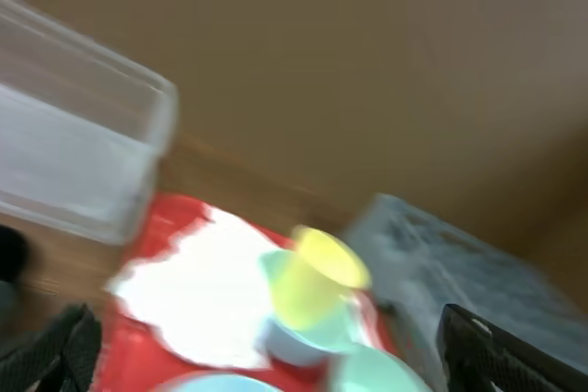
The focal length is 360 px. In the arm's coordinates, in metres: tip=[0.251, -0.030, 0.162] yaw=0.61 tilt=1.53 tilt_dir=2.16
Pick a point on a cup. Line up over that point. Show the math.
Cup: at (322, 277)
Where the gripper would land: below the image
Error right in the image ≈ 0.111 m
Error up in the image ≈ 0.171 m
Image right, in the arm's axes = (cos(yaw), sin(yaw)) = (cos(0.61), sin(0.61)) = (0.820, 0.573)
Image up, in the arm's axes = (-sin(yaw), cos(yaw)) = (-0.573, 0.820)
Move = error right × image right + error up × image up = 0.111 × (0.820, 0.573) + 0.171 × (-0.573, 0.820) = (-0.007, 0.204) m
Target = tip + move = (0.251, -0.030) + (-0.007, 0.204) = (0.244, 0.174) m
Distance to move = √((-0.007)² + 0.204²) = 0.204 m
Lined up already (within 0.02 m)? 0.204 ≥ 0.02, so no
